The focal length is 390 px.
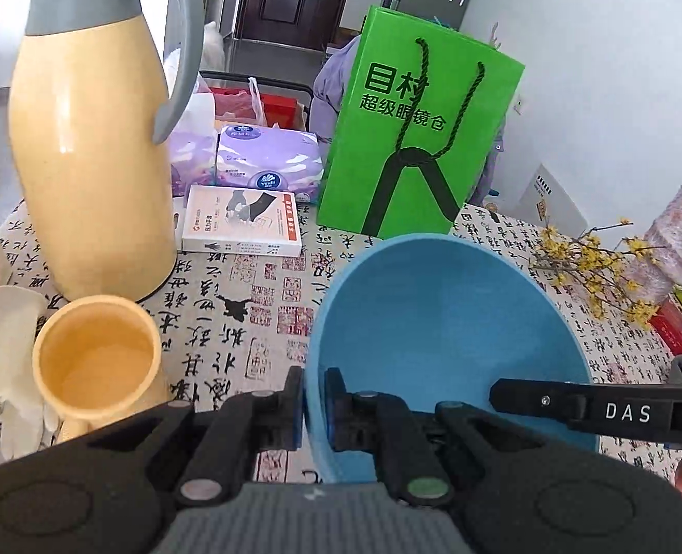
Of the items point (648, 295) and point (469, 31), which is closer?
point (648, 295)

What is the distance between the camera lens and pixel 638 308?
1.727ft

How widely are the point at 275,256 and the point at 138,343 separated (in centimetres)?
19.3

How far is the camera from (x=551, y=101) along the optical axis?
4.726ft

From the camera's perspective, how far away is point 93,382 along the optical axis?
0.25m

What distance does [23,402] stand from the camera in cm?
21.2

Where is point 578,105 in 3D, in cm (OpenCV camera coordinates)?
(99.0, -70.2, 126.8)

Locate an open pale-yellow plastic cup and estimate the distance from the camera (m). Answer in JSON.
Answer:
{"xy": [98, 356], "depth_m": 0.264}

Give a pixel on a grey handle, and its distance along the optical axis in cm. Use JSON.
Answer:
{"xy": [187, 48], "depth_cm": 19.7}

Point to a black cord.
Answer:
(418,94)

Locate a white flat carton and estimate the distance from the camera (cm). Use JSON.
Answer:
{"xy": [243, 219], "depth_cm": 42.3}

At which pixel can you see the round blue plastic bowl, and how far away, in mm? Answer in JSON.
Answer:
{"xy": [448, 330], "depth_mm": 209}

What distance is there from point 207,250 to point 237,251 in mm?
32

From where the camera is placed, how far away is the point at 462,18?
2.35m

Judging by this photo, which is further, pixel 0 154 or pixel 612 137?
pixel 0 154

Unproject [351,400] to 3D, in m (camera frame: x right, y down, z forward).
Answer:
(0.003, 0.035, 0.107)

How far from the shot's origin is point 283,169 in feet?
1.51

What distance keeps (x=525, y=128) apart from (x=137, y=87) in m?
1.86

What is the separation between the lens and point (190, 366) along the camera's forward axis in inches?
12.07

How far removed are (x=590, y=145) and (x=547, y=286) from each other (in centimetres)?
107.0

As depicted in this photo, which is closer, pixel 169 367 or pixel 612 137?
pixel 169 367

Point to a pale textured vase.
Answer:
(676, 237)

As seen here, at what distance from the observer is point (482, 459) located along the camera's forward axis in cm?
6.6
